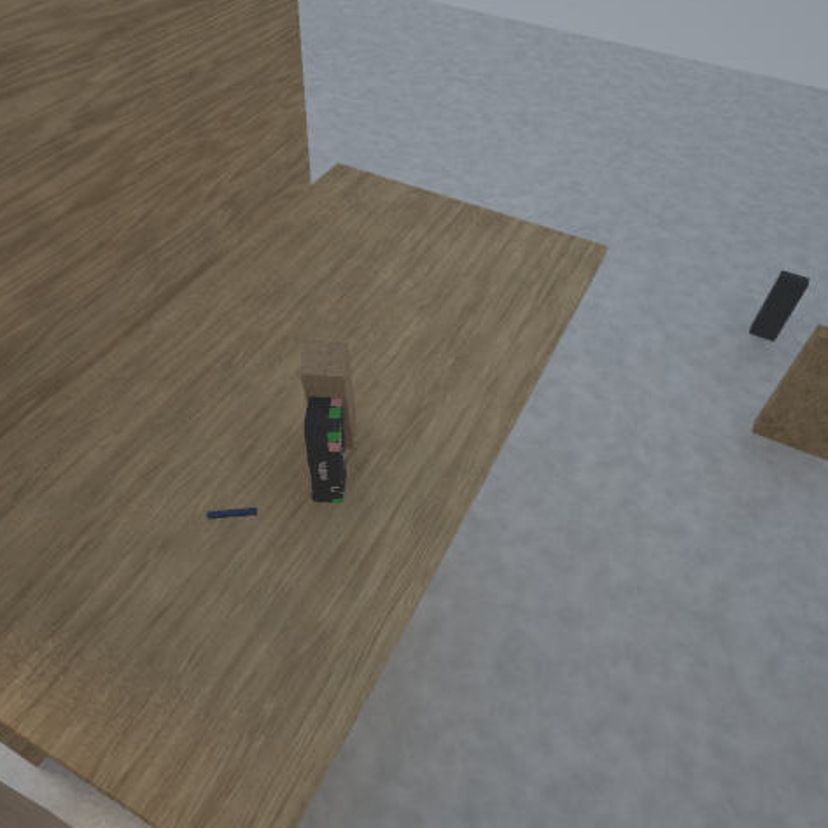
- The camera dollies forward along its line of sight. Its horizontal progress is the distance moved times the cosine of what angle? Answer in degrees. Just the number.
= 49
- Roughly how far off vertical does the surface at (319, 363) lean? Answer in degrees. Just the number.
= 73
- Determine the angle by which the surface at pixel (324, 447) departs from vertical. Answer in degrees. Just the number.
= 0
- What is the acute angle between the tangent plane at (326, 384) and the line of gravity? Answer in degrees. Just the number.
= 16
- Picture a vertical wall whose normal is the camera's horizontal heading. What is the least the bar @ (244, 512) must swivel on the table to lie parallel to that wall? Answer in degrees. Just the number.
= 8
